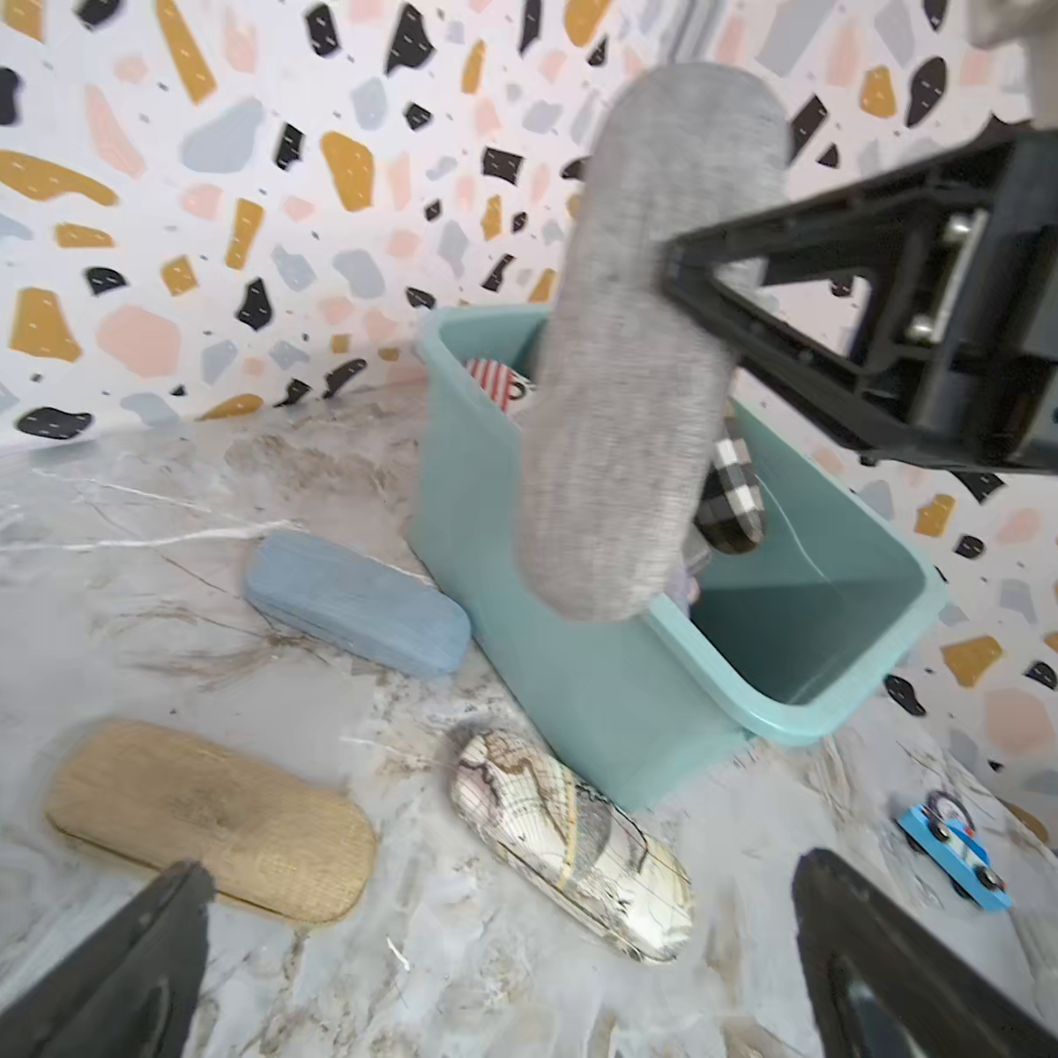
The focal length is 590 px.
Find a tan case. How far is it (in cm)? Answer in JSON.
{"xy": [158, 795], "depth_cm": 29.2}
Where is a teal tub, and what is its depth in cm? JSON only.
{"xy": [645, 696], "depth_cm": 31.3}
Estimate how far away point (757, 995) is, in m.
0.350
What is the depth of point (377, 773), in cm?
36.6
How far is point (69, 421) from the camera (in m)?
0.468
